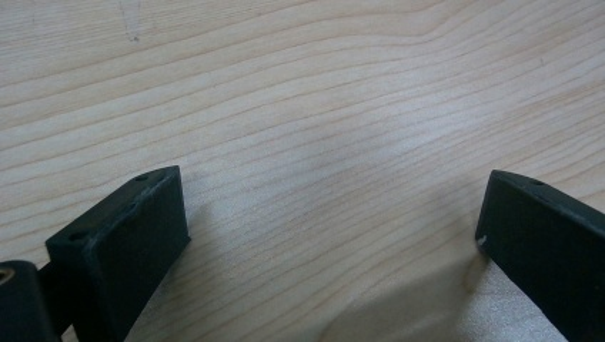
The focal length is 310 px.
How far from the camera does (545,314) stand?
70 millimetres

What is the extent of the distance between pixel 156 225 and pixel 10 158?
81mm

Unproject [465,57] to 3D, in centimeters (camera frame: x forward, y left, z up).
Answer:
(13.1, -7.0, 4.9)

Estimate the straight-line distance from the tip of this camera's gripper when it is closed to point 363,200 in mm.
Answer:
14

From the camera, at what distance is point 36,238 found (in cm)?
9.9

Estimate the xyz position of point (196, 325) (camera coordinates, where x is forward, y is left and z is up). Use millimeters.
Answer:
(90, 31, -45)

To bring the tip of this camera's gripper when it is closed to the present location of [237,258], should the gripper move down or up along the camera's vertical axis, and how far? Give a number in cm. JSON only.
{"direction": "down", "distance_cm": 2.0}

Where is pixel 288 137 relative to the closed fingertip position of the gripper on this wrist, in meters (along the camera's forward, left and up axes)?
(0.001, 0.015, 0.020)

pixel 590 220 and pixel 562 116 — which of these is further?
pixel 562 116

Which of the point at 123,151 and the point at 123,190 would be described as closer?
the point at 123,190

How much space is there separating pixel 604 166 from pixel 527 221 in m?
0.071

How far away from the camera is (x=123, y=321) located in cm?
6.2

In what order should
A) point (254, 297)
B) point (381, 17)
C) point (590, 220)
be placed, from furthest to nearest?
point (381, 17)
point (254, 297)
point (590, 220)

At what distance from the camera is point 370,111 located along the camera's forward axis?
0.120 meters

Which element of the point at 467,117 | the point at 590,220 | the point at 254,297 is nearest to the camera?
the point at 590,220

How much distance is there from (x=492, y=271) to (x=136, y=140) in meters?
0.130

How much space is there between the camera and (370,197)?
0.106 meters

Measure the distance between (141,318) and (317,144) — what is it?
0.258 feet

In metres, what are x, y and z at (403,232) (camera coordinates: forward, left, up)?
(0.102, -0.033, -0.020)

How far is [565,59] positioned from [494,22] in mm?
33

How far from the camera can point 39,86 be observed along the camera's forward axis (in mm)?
123

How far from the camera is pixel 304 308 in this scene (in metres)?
0.093

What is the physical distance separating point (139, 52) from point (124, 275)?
104mm

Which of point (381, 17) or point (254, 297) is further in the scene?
point (381, 17)

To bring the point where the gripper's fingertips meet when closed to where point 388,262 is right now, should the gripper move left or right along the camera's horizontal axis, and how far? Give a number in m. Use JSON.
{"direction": "right", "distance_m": 0.018}

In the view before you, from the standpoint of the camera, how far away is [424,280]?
0.317 ft

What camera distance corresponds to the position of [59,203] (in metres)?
0.103
